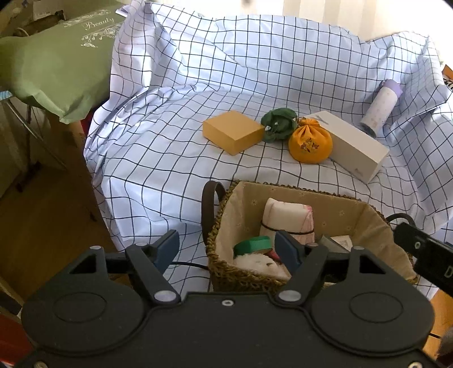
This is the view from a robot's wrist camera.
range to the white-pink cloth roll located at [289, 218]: 0.26 meters.
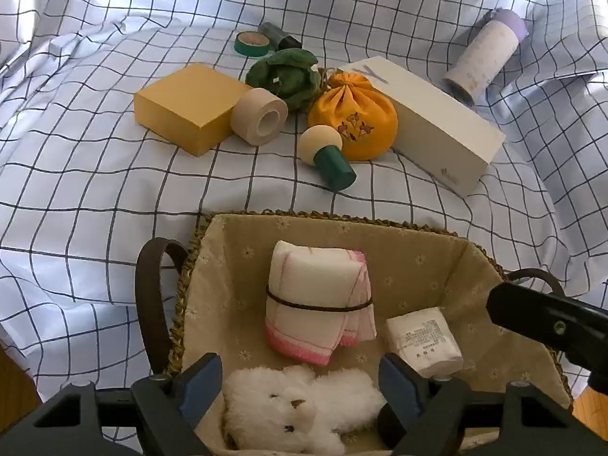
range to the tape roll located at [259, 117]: 0.27 meters.
